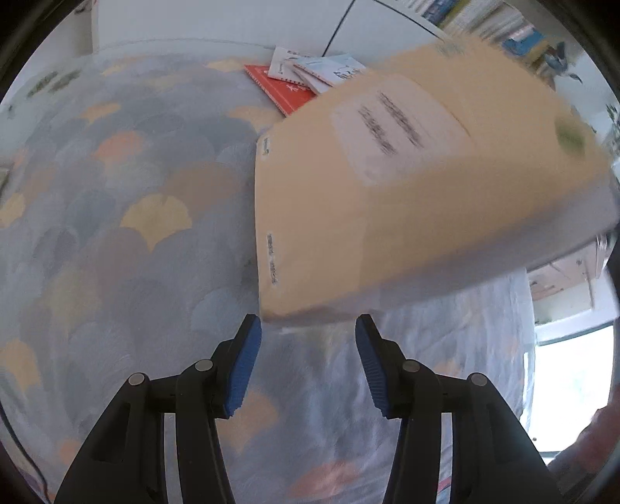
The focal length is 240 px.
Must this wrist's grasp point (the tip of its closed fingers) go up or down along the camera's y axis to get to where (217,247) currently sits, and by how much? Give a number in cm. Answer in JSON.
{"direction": "up", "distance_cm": 4.3}

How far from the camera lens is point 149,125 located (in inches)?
6.59

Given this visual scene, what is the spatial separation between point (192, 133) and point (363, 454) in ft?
1.045

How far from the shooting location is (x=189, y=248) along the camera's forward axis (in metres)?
0.151

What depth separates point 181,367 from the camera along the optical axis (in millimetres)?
124

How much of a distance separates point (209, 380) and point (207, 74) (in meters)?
0.334

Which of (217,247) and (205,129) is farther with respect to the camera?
(205,129)

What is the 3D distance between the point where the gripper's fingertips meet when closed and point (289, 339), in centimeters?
3.4

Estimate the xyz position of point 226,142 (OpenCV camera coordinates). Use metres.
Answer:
(-0.073, -0.105, 0.189)

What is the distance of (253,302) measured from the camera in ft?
0.508

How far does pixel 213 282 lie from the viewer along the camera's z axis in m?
0.150

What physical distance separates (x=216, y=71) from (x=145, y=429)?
363 mm

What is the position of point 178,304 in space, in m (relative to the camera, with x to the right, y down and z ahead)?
(-0.084, 0.030, 0.137)

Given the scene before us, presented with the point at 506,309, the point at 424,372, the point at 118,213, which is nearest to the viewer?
the point at 424,372

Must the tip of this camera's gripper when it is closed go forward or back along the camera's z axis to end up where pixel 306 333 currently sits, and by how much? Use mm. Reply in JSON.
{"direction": "forward", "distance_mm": 30}

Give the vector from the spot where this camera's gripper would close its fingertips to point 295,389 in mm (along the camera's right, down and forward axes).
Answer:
(-8, 54, 14)

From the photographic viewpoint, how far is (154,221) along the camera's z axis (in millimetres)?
147

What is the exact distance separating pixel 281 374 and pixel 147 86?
34.3cm

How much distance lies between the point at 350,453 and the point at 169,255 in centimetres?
20.3

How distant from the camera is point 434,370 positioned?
189 millimetres

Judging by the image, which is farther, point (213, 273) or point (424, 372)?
point (213, 273)

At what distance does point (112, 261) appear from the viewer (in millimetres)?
126

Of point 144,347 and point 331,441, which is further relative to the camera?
point 331,441

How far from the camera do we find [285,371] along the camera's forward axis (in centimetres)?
14.7

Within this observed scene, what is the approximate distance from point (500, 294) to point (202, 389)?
0.390 metres

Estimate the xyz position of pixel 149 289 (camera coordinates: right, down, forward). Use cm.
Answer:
(-10.5, 2.0, 13.2)

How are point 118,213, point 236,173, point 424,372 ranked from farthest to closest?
1. point 236,173
2. point 118,213
3. point 424,372
